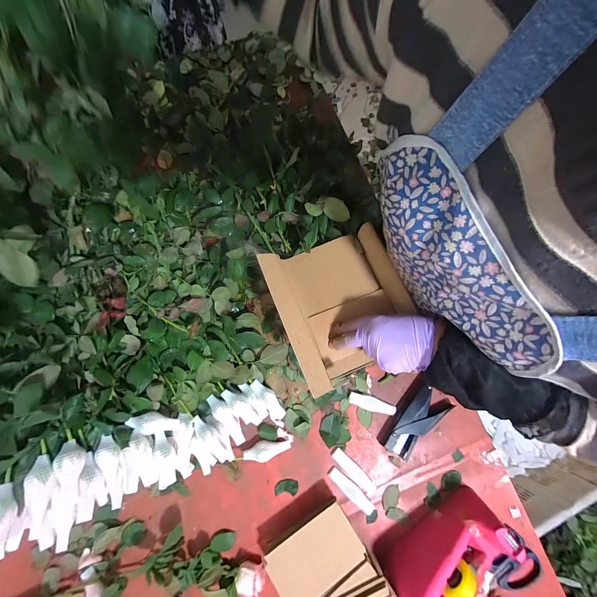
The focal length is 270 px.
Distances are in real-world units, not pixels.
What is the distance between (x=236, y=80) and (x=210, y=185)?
302 millimetres

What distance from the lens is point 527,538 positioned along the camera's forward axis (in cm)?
46.3

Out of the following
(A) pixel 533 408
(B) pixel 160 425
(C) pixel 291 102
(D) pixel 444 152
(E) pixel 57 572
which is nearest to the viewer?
(D) pixel 444 152

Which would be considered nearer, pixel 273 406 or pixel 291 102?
pixel 273 406

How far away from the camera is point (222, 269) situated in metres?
0.574

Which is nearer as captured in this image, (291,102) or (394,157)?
(394,157)

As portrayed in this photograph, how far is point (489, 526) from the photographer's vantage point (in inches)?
15.67

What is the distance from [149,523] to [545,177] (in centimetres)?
70.7

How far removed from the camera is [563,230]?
0.580ft

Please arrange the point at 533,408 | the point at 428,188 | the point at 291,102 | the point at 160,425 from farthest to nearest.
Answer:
the point at 291,102 > the point at 160,425 > the point at 533,408 > the point at 428,188

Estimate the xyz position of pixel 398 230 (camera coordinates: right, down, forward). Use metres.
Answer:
(0.108, -0.073, 0.294)

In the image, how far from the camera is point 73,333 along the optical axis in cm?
47.4

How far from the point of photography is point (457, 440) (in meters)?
0.515

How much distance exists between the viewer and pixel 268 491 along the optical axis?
49.6cm

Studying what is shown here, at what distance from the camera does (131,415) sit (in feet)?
1.392

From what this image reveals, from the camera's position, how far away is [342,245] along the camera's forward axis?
47.3 cm

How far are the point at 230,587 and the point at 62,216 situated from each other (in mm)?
695

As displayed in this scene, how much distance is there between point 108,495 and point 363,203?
2.392ft

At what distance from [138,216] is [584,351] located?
2.212ft

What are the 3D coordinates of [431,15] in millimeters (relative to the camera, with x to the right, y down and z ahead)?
(92, -196, 190)

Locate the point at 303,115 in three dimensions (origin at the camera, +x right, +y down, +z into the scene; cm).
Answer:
(1.3, -45.1, 67.7)

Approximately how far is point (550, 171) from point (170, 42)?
50.72 inches

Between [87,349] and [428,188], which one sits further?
[87,349]
